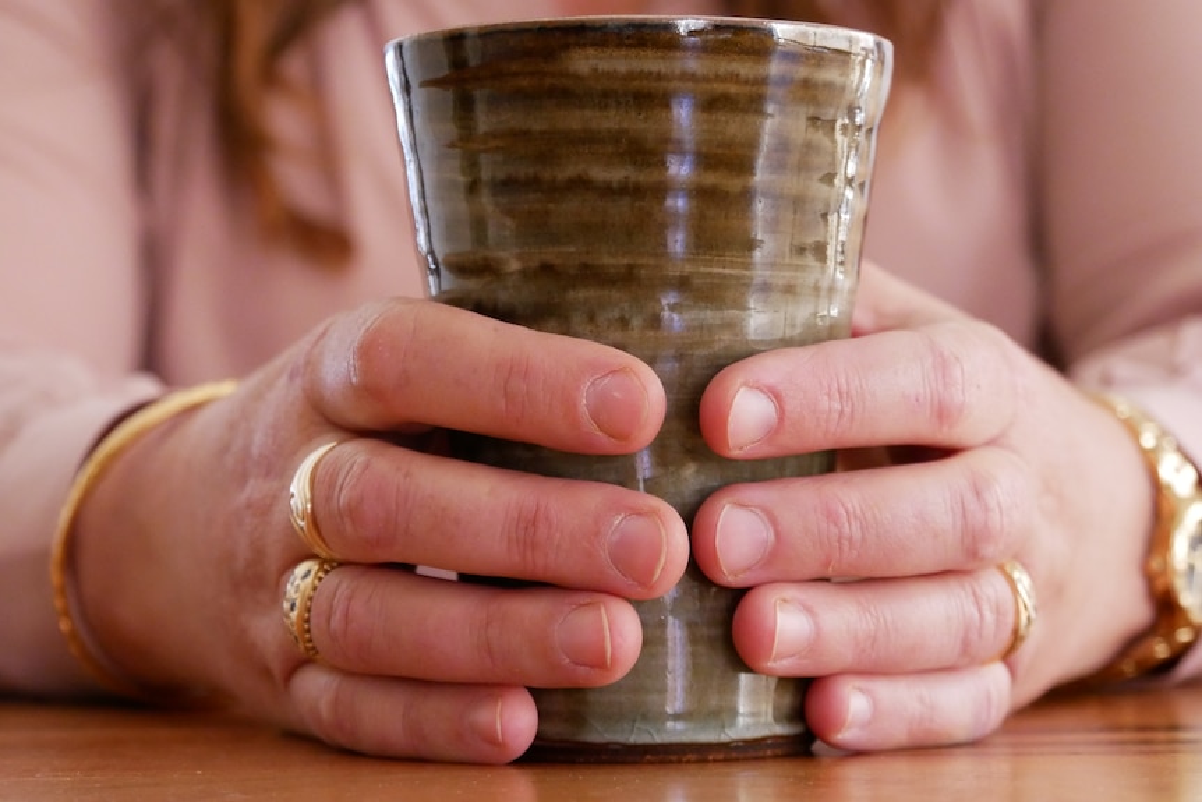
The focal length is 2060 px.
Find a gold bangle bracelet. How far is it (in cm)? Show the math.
Location: (73, 508)
Endpoints: (75, 659), (148, 405)
Apparent span = sqrt((148 - 75)^2 + (659 - 405)^2) = 264 px
Physical span ≈ 5.2 cm
Depth = focal length * physical span / apparent span = 2060 * 5.2 / 264 = 40.6 cm
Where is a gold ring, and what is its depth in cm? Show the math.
Location: (306, 502)
Endpoints: (310, 452), (310, 550)
Apparent span = 550 - 452 = 98 px
Physical span ≈ 1.5 cm
Depth = focal length * physical span / apparent span = 2060 * 1.5 / 98 = 31.5 cm
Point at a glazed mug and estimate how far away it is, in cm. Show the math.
Location: (649, 268)
Endpoints: (626, 17), (693, 759)
Apparent span = sqrt((693 - 626)^2 + (759 - 17)^2) = 745 px
Physical span ≈ 10.7 cm
Depth = focal length * physical span / apparent span = 2060 * 10.7 / 745 = 29.6 cm
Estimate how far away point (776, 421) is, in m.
0.298
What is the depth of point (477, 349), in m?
0.299
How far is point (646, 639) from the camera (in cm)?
29.9
